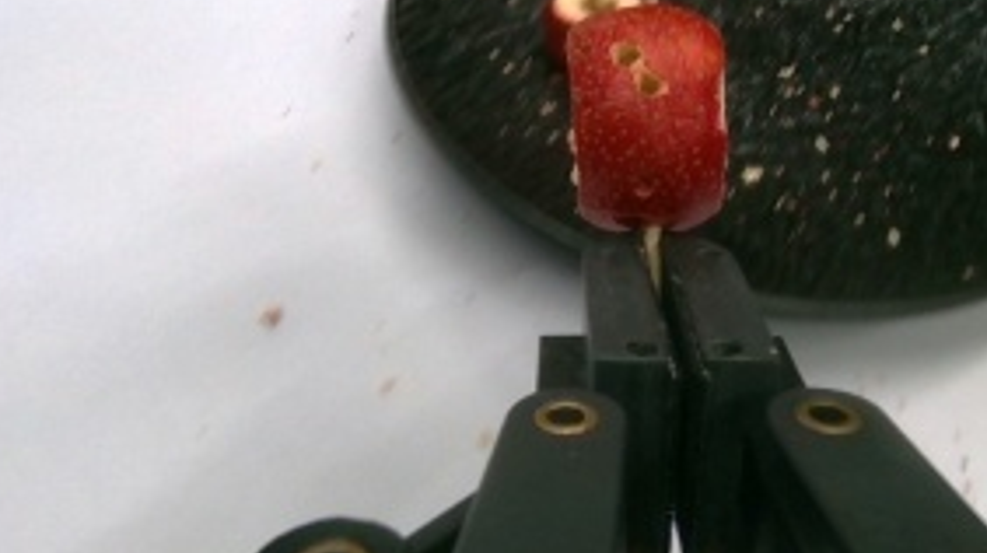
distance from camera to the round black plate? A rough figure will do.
22cm
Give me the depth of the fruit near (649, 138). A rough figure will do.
8cm
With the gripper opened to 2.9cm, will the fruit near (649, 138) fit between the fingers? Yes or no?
yes
